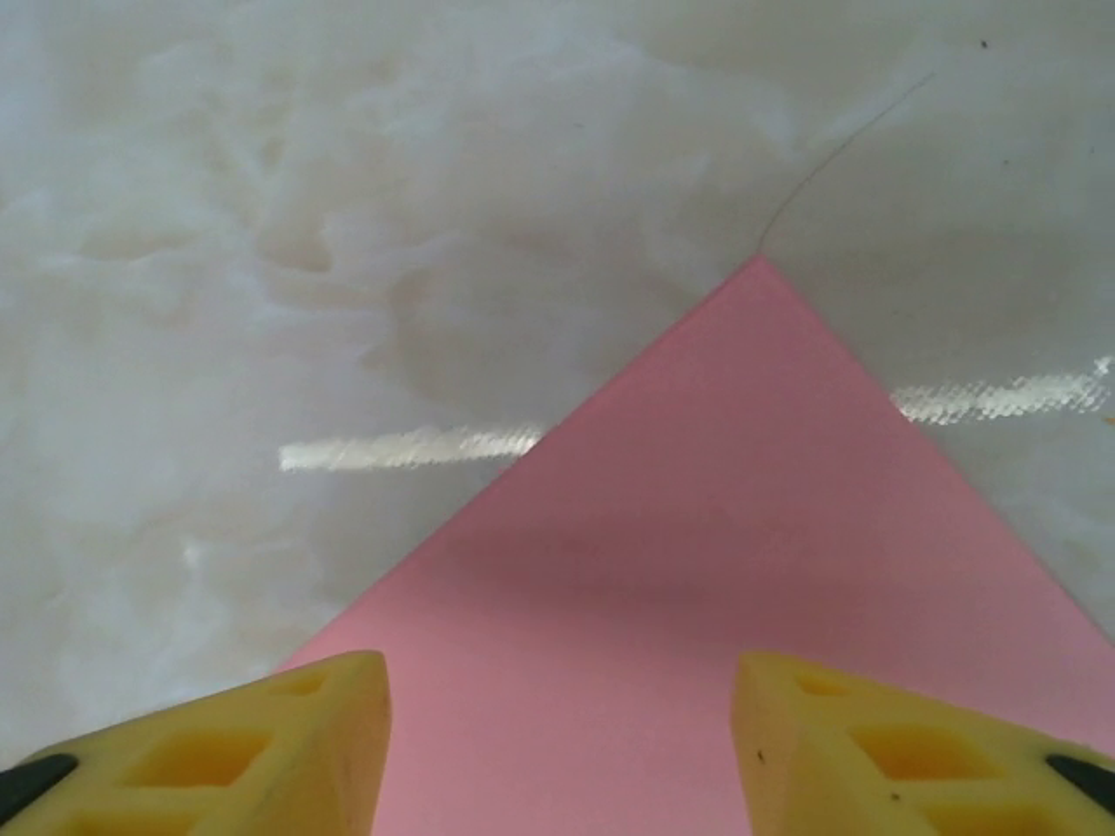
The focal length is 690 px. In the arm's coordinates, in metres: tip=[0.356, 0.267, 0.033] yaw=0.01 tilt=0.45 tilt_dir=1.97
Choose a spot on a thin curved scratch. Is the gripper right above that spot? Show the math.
Thin curved scratch: at (931, 77)
Going straight down, the gripper lands at: (585, 629)
Error right in the image ≈ 0.053 m
Error up in the image ≈ 0.086 m
Image right, in the arm's axes = (cos(yaw), sin(yaw)) = (cos(0.01), sin(0.01)) = (1.000, 0.010)
Image up, in the arm's axes = (-sin(yaw), cos(yaw)) = (-0.010, 1.000)
Move = error right × image right + error up × image up = 0.053 × (1.000, 0.010) + 0.086 × (-0.010, 1.000) = (0.052, 0.087) m
New position = tip + move = (0.356, 0.267) + (0.052, 0.087) = (0.408, 0.354) m
Length of the move = √(0.052² + 0.087²) = 0.101 m
Lined up (within 0.02 m)? 0.101 ≥ 0.02, so no
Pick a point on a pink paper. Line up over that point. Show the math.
Pink paper: at (741, 497)
Going straight down, the gripper lands at: (585, 629)
Error right in the image ≈ 0.025 m
Error up in the image ≈ 0.024 m
Image right, in the arm's axes = (cos(yaw), sin(yaw)) = (cos(0.01), sin(0.01)) = (1.000, 0.010)
Image up, in the arm's axes = (-sin(yaw), cos(yaw)) = (-0.010, 1.000)
Move = error right × image right + error up × image up = 0.025 × (1.000, 0.010) + 0.024 × (-0.010, 1.000) = (0.025, 0.024) m
New position = tip + move = (0.356, 0.267) + (0.025, 0.024) = (0.381, 0.291) m
Length of the move = √(0.025² + 0.024²) = 0.035 m
Lined up already (within 0.02 m)? 0.035 ≥ 0.02, so no
